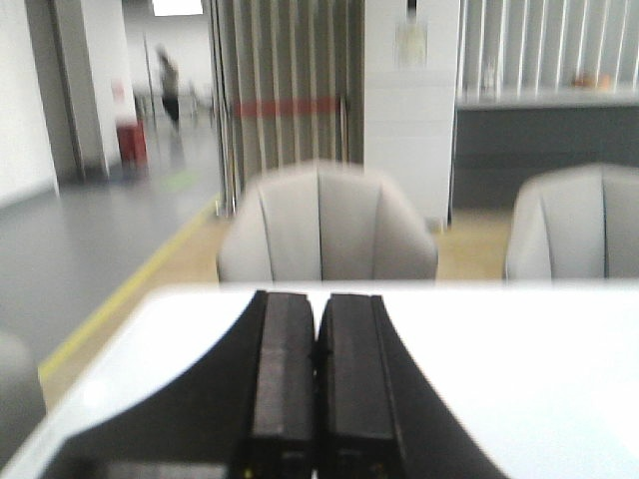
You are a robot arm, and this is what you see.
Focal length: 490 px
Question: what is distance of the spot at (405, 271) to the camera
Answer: 111.4 cm.

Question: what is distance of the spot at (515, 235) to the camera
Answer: 102.3 cm.

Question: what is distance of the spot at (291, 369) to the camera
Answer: 8.5 cm.

